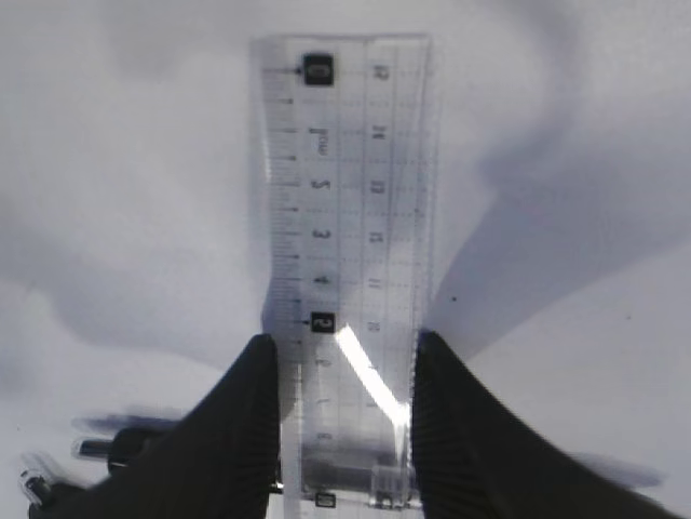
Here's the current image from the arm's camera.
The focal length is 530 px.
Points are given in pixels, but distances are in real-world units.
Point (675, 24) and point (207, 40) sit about 7.5cm from each other.
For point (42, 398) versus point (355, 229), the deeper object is point (42, 398).
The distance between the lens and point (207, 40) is 9.0cm.
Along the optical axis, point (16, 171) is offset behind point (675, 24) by 2.2cm.
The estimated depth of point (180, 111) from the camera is 9.6cm.
